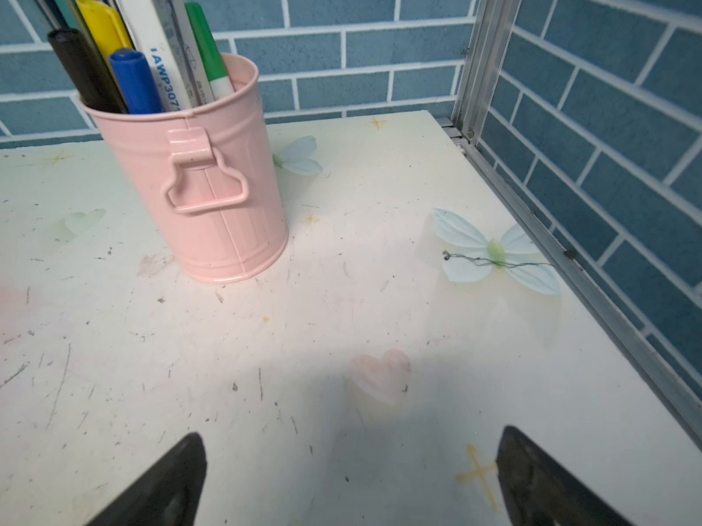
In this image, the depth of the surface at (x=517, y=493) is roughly 0.081m.
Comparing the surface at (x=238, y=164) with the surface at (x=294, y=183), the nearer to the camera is the surface at (x=238, y=164).
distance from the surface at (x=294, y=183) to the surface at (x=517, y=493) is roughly 0.289m
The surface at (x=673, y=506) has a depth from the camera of 0.142m.
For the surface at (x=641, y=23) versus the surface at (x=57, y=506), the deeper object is the surface at (x=641, y=23).
